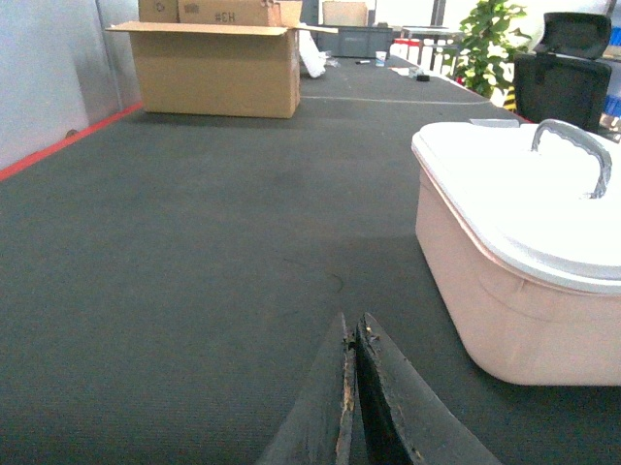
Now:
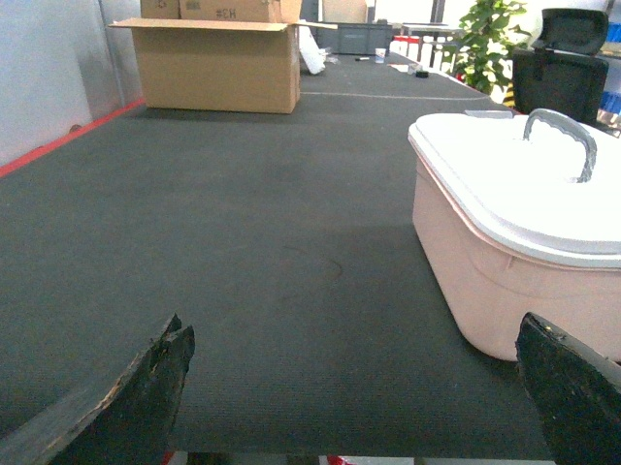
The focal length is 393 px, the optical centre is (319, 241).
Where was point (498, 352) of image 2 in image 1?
[506, 375]
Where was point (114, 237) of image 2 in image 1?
[108, 249]
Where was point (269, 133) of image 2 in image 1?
[268, 138]
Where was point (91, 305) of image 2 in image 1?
[82, 322]
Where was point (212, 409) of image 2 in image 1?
[206, 437]
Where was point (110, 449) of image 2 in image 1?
on the gripper
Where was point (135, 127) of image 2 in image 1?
[132, 132]
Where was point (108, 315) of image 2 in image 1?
[99, 333]
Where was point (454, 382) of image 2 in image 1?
[461, 406]
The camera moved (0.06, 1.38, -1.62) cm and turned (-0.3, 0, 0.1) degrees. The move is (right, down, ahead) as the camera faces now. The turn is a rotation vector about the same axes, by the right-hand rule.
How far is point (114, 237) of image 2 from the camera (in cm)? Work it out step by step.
Match in image 1: (108, 249)
Lens distortion: small
Without the rotation = (108, 249) rotated by (0.3, 0, -0.1) degrees = (108, 247)
Disparity in y = 247 − 237 = 10 px
Pixels from centre = 247 − 241 = 6 px
Depth = (focal length × move down − pixels from centre × move ahead) / disparity = (393 × 1.38 − 6 × (-1.62)) / 10 = (542.34 − (-9.72)) / 10 = 552.06 / 10 = 55.2 cm
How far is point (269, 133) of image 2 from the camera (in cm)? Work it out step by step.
Match in image 1: (268, 138)
Lens distortion: small
Without the rotation = (268, 138) rotated by (0.3, 0, -0.1) degrees = (268, 136)
Disparity in y = 136 − 133 = 3 px, too small to triangulate
Depth by eye ≈ 101.4 cm
